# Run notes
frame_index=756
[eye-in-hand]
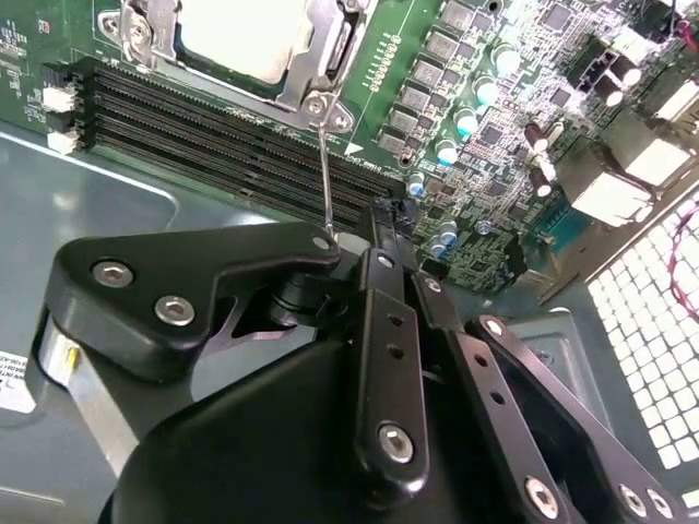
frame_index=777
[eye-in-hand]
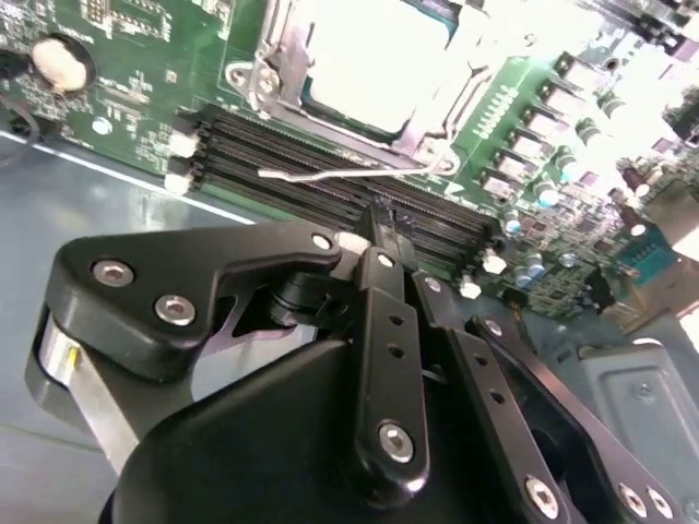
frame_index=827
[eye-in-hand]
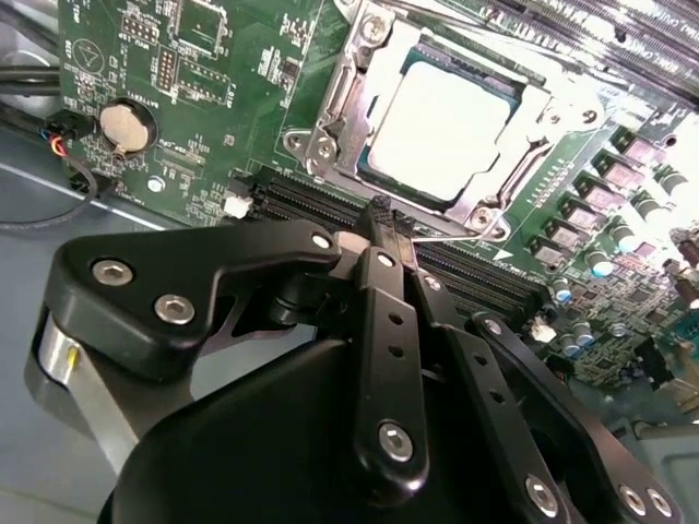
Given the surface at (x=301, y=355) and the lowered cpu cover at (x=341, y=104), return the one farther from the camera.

The lowered cpu cover at (x=341, y=104)

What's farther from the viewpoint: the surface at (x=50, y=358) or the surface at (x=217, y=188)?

The surface at (x=217, y=188)

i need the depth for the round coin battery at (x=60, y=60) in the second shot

0.166 metres

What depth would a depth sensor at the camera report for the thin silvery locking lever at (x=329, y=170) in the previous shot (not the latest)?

0.194 metres

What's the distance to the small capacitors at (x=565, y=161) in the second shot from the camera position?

0.177 metres

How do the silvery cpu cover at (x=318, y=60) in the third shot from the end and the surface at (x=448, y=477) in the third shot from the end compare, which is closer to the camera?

The surface at (x=448, y=477) in the third shot from the end

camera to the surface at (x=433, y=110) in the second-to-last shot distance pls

0.166 metres

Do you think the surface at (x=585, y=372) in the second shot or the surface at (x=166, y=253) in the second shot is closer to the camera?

The surface at (x=166, y=253) in the second shot

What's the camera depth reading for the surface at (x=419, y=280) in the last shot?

0.123 metres

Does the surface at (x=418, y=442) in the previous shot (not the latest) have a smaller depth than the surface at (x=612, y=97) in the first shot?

Yep

